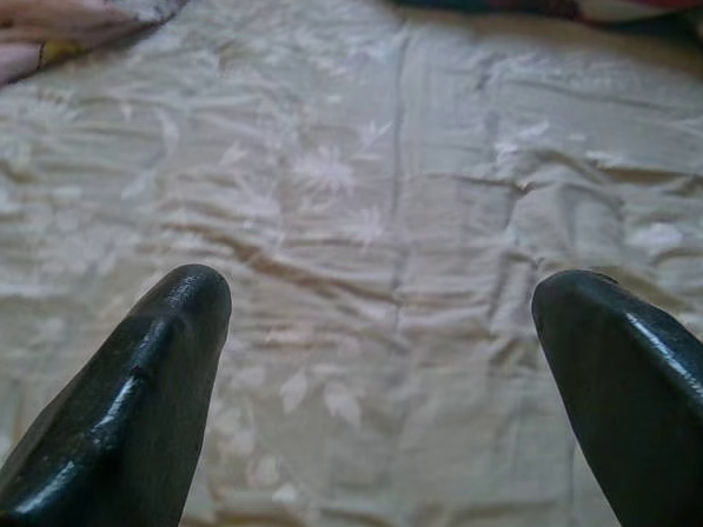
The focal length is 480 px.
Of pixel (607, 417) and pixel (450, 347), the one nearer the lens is pixel (607, 417).
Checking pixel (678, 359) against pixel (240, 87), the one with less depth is pixel (678, 359).
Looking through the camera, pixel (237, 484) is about 339 millimetres away.
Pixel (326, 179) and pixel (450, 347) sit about 258 millimetres from each other.
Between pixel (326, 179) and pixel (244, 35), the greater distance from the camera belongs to pixel (244, 35).
